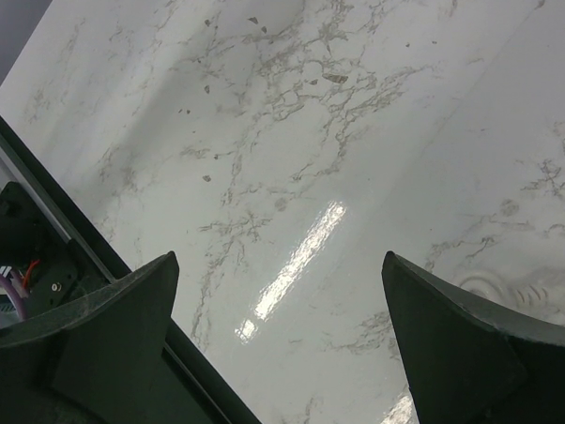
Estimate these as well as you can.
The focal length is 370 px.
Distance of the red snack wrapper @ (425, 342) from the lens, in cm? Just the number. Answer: not in frame
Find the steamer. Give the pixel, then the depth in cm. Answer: not in view
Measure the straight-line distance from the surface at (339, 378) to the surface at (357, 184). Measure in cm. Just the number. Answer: 17.1
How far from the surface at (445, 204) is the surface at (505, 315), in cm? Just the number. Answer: 23.7
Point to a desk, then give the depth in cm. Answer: (296, 128), 36.6 centimeters
